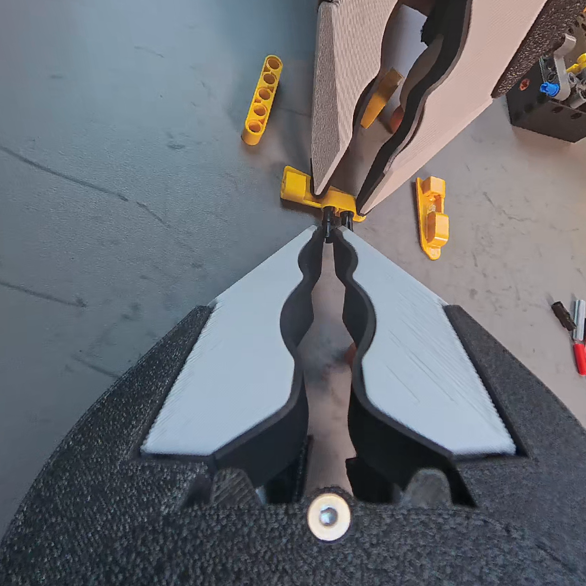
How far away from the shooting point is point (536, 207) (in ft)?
0.668

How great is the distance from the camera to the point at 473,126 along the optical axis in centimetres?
19.8

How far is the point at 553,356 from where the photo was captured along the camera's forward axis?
0.187 metres

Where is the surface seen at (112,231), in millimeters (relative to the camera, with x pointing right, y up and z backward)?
(-58, 21, -131)

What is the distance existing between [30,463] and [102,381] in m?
0.025

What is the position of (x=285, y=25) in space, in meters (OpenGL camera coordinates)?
(-0.002, 0.123, -0.169)

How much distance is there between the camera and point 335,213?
6.12 inches

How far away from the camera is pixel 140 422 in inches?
2.86

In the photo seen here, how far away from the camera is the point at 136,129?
0.458 feet

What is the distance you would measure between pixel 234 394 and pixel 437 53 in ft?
0.489

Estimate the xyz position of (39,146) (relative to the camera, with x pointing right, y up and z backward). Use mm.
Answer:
(-79, 47, -129)

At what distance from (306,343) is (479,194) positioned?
0.412 ft

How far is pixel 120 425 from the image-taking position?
0.073 meters

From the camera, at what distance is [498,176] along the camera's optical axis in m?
0.198

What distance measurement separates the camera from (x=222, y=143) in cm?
14.9
